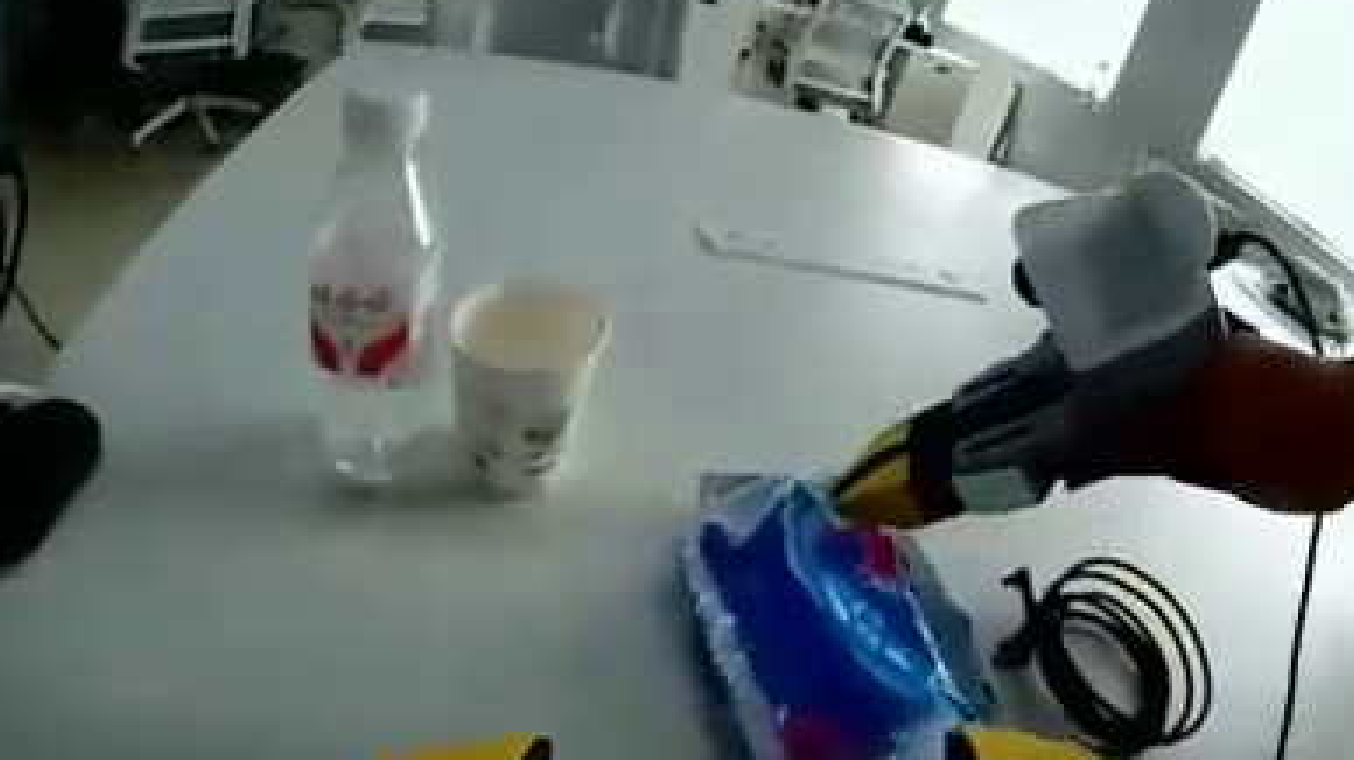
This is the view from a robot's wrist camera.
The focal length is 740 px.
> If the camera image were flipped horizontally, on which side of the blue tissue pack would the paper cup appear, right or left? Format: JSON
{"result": "right"}
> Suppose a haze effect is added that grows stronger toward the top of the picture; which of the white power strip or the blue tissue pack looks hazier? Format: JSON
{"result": "the white power strip"}
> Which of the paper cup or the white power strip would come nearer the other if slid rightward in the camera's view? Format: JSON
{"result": "the paper cup"}
